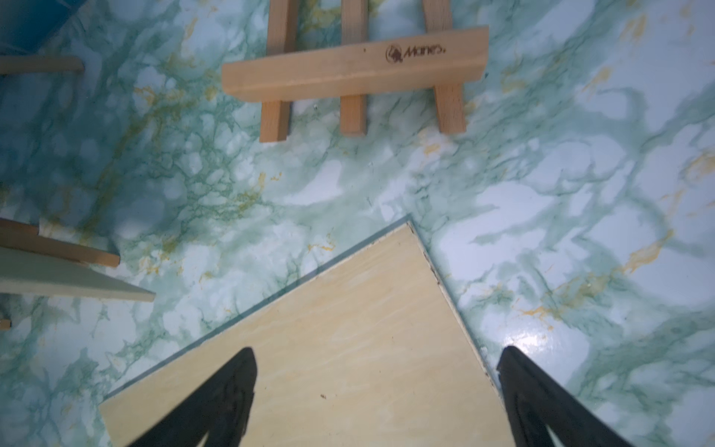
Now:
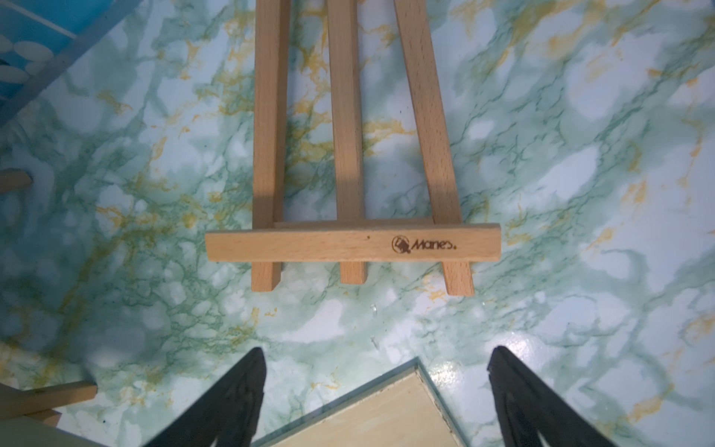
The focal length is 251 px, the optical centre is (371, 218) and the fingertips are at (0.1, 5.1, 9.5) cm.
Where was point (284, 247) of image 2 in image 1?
[289, 69]
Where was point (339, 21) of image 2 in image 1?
out of view
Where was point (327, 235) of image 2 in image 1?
[328, 52]
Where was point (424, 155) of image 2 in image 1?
out of view
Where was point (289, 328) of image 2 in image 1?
[292, 191]
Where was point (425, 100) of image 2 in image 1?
out of view
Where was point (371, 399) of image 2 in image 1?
[363, 252]
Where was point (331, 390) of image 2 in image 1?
[326, 251]
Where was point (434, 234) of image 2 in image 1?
[425, 39]
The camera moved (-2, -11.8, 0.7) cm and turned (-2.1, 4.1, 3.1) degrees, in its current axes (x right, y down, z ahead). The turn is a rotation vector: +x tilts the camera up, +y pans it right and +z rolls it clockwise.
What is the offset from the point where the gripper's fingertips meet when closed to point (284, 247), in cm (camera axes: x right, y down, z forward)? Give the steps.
Match in image 1: (289, 69)
Lens distortion: small
Without the rotation = (289, 69) rotated by (2.1, -4.1, -3.1) degrees = (258, 57)
Parallax in y = 57 - 247 = -190 px
Pixels from centre = 57 - 218 = -161 px
Depth = (focal length * move down - pixels from centre * move ahead) / parallax = (251 * (-11.8) - (-161) * 0.7) / (-190) = (-2961.8 - (-112.7)) / (-190) = -2849.1 / (-190) = 15.0 cm
Right of the camera = (x - centre x) * depth / focal length = (284 - 371) * 15.0 / 251 = -5.2 cm
Down from the camera = (y - centre y) * depth / focal length = (247 - 218) * 15.0 / 251 = 1.7 cm
From the fingertips = (right, down, depth) - fingertips = (-5.2, 1.7, 15.0) - (0.1, 5.1, 9.5) = (-5.3, -3.4, 5.5) cm
Between the fingers? no
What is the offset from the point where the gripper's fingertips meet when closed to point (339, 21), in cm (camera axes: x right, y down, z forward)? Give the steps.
Match in image 1: out of view, so can't triangulate
Depth: about 17.5 cm
Right of the camera: about -2.3 cm
Down from the camera: about -12.9 cm
From the fingertips = (right, down, depth) - fingertips = (-2.3, -12.9, 17.5) - (0.1, 5.1, 9.5) = (-2.4, -18.0, 8.0) cm
Between the fingers? no
